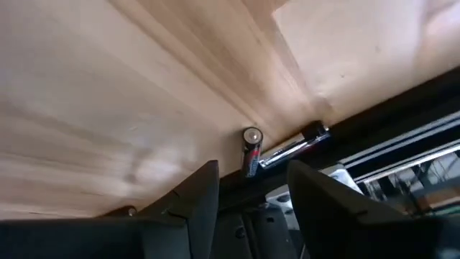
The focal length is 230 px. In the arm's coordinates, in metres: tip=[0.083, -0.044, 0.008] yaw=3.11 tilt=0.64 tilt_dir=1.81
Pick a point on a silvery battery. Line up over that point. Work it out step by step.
Silvery battery: at (296, 146)
Where the gripper would land: (247, 137)
Error right in the picture ≈ 0.028 m
Error up in the picture ≈ -0.013 m
Picture right, in the arm's axes = (cos(yaw), sin(yaw)) = (cos(3.11), sin(3.11)) = (-1.000, 0.032)
Picture up, in the arm's axes = (-sin(yaw), cos(yaw)) = (-0.032, -1.000)
Move = error right × picture right + error up × picture up = 0.028 × (-1.000, 0.032) + (-0.013) × (-0.032, -1.000) = (-0.028, 0.014) m
Goal = tip + move = (0.083, -0.044) + (-0.028, 0.014) = (0.055, -0.030) m
Distance to move = √((-0.028)² + 0.014²) = 0.031 m
Lined up before the move (within 0.02 m)? 0.031 ≥ 0.02, so no
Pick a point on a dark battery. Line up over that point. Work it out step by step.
Dark battery: at (251, 150)
Where the gripper would land: (247, 137)
Error right in the picture ≈ 0.001 m
Error up in the picture ≈ -0.008 m
Picture right, in the arm's axes = (cos(yaw), sin(yaw)) = (cos(3.11), sin(3.11)) = (-1.000, 0.032)
Picture up, in the arm's axes = (-sin(yaw), cos(yaw)) = (-0.032, -1.000)
Move = error right × picture right + error up × picture up = 0.001 × (-1.000, 0.032) + (-0.008) × (-0.032, -1.000) = (-0.001, 0.008) m
Goal = tip + move = (0.083, -0.044) + (-0.001, 0.008) = (0.082, -0.036) m
Distance to move = √((-0.001)² + 0.008²) = 0.008 m
Lined up before the move (within 0.02 m)? 0.008 < 0.02, so yes
